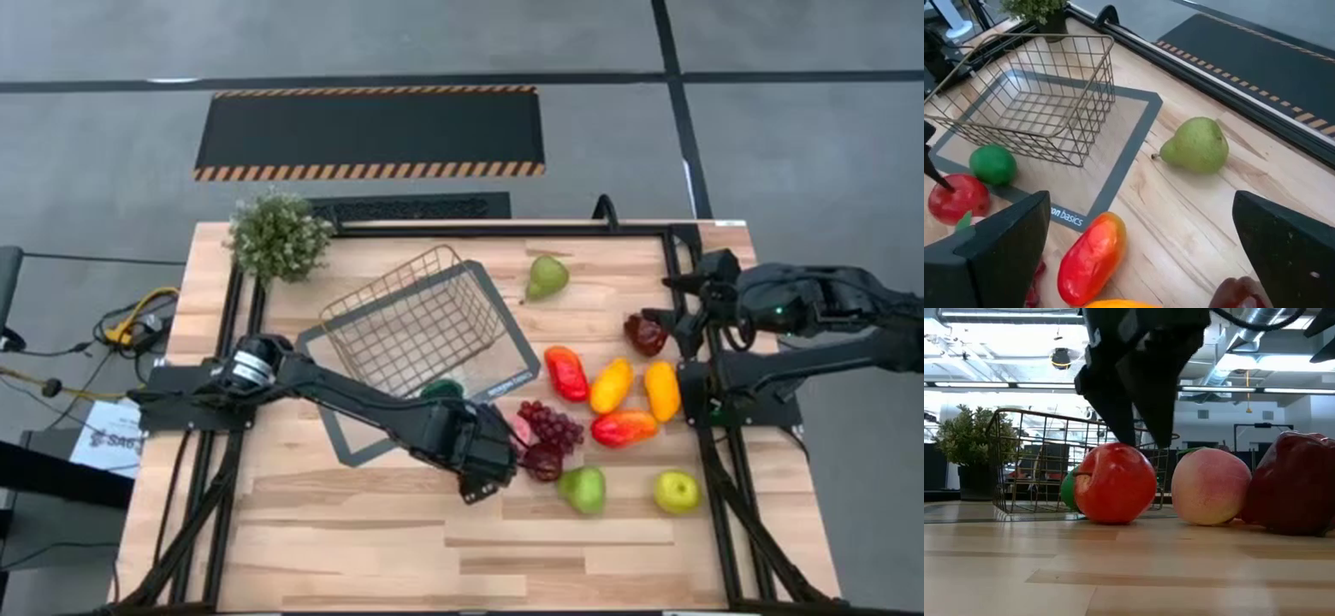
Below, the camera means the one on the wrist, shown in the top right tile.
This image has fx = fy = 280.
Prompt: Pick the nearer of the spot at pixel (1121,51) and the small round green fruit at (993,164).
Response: The small round green fruit at (993,164).

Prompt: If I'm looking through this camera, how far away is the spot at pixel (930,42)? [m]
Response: 0.60 m.

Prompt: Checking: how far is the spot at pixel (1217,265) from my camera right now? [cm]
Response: 34 cm.

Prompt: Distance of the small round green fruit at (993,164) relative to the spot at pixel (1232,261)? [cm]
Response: 37 cm.

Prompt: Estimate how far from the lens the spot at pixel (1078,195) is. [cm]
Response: 43 cm.

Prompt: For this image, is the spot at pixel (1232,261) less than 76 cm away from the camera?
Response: Yes.

